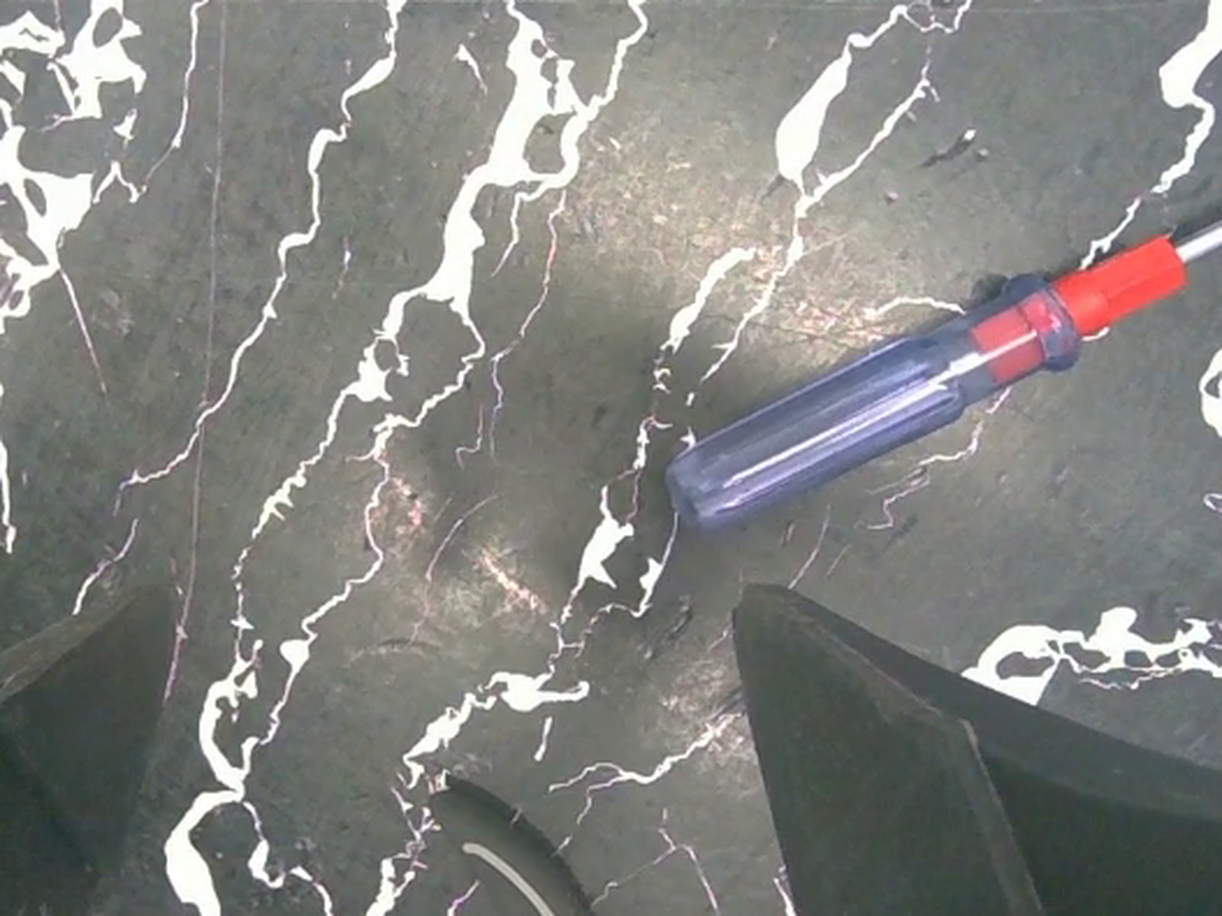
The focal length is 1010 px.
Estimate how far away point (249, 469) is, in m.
0.242
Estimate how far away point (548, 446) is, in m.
0.228
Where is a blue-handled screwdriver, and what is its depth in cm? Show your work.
Pixel: (891, 397)
Endpoints: (1041, 276), (1078, 354)
Span in the image = √((1078 − 1041)² + (354 − 276)²) = 86 px
Physical span ≈ 1.6 cm
Depth = focal length × physical span / span in the image = 1010 × 1.6 / 86 = 18.8 cm
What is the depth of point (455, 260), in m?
0.226
